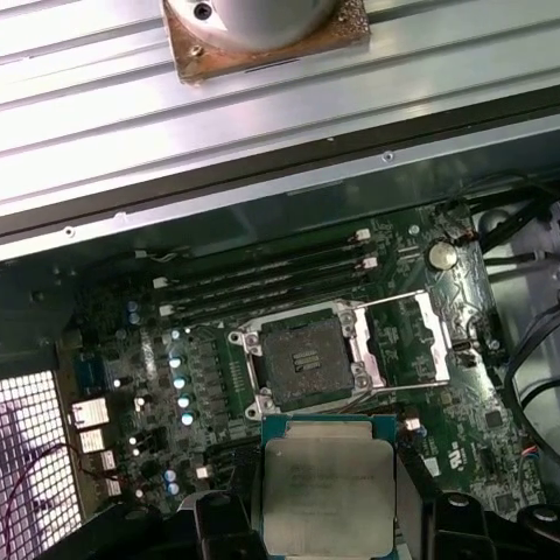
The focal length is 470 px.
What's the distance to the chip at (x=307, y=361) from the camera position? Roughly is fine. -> Its depth is about 33 cm.
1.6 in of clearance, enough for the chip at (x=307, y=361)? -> Nope.
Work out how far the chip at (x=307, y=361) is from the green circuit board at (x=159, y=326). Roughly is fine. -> Estimated: 11 cm.
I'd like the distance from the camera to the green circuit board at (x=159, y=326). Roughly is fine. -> Roughly 34 cm from the viewpoint.
